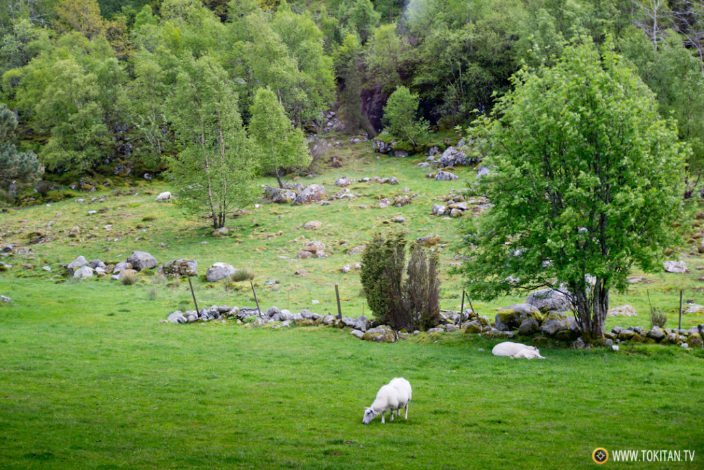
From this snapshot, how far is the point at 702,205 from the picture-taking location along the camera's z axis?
39375mm

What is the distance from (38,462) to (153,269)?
2874 cm

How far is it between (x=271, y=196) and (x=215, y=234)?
37.9ft

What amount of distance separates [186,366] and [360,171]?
159 feet

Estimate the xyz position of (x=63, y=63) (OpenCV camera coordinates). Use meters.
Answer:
(-40.03, -23.74, 68.88)

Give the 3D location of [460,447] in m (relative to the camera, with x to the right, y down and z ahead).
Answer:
(2.15, 4.22, 9.84)

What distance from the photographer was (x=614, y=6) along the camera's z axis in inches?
2367

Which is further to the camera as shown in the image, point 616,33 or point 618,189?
point 616,33

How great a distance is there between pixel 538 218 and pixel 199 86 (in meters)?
35.0

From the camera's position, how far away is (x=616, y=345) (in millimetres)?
17656

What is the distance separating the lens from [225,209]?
47.6 m

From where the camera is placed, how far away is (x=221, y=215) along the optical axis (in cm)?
4834

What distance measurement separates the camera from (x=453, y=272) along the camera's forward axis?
64.7 feet

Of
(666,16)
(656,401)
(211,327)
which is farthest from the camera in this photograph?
(666,16)

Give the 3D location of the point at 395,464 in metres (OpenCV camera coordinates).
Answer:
(0.78, 4.15, 8.96)

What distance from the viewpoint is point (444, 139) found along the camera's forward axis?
67438mm

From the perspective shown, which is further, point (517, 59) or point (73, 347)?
point (517, 59)

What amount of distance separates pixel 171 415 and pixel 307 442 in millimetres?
3751

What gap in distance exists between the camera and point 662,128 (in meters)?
17.5

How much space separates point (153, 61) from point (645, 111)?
72152 millimetres

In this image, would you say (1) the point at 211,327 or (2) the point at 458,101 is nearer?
(1) the point at 211,327

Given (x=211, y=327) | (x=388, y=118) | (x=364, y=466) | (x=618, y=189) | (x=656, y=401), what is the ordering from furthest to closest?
1. (x=388, y=118)
2. (x=211, y=327)
3. (x=618, y=189)
4. (x=656, y=401)
5. (x=364, y=466)

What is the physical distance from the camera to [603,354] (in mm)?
16969
